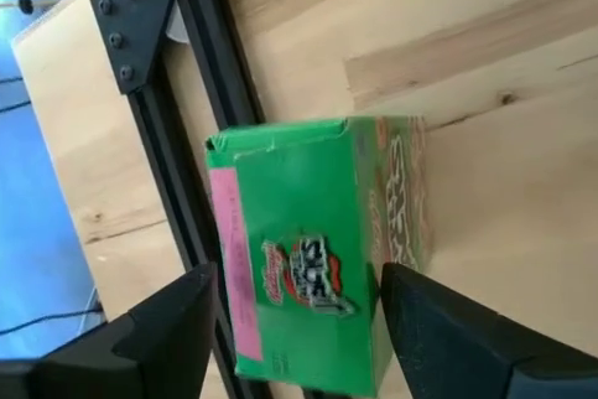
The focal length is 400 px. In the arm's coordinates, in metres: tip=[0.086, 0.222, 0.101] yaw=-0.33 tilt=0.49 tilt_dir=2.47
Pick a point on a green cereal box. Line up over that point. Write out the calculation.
Green cereal box: pixel (316, 252)
Spot straight below the gripper: (305, 282)
Gap right in the image ≈ 0.006 m
Gap up in the image ≈ 0.011 m
Image right, in the arm's axes = (cos(yaw), sin(yaw)) = (cos(-0.33), sin(-0.33)) = (0.946, -0.324)
Image up, in the arm's axes = (-sin(yaw), cos(yaw)) = (0.324, 0.946)
Move = gap right × image right + gap up × image up = 0.006 × (0.946, -0.324) + 0.011 × (0.324, 0.946) = (0.009, 0.008) m
Target = tip + move = (0.086, 0.222) + (0.009, 0.008) = (0.095, 0.230) m
Length of the move = √(0.009² + 0.008²) = 0.012 m
Already lined up (within 0.02 m)? 0.012 < 0.02, so yes
